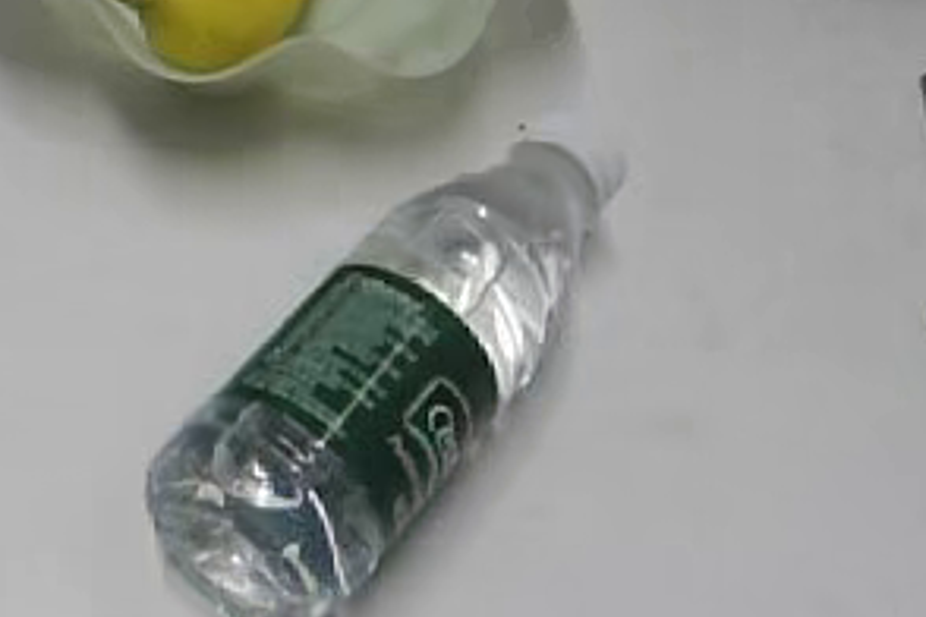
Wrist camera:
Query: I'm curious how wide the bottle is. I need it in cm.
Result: ~5.6 centimeters
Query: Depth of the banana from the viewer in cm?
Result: ~45.2 centimeters
